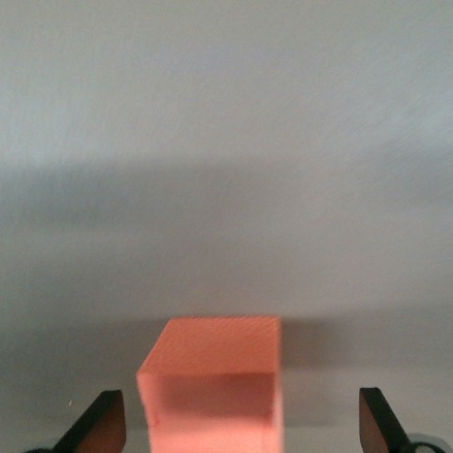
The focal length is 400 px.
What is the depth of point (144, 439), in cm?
22.7
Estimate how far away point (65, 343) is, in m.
0.216
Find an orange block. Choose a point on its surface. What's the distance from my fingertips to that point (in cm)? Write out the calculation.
Where the fingertips would meet: pixel (242, 394), depth ~ 16.4 cm
Orange block: pixel (209, 374), depth ~ 16.3 cm
Forward = object depth - fingertip depth = 16.3 - 16.4 = -0.1 cm
Right of the fingertips ~ -1.3 cm
Down from the fingertips ~ -0.9 cm
Straight-line distance = sqrt(forward**2 + right**2 + down**2) = sqrt((-0.1)**2 + (-1.3)**2 + (-0.9)**2) = 1.6 cm
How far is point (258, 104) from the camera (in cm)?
19.1
